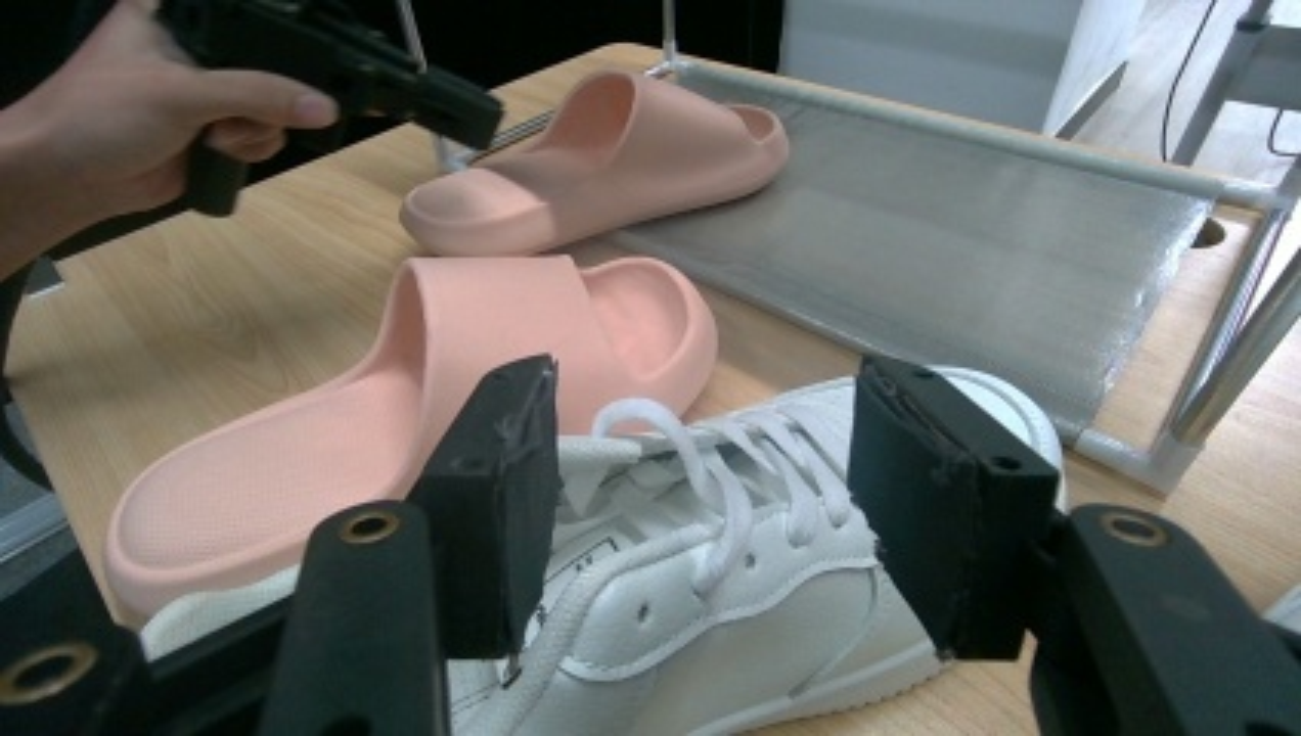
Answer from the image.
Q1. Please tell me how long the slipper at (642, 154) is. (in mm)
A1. Roughly 237 mm.

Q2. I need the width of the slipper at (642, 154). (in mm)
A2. I'd estimate 88 mm.

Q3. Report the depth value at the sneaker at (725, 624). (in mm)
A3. The sneaker at (725, 624) sits about 146 mm away.

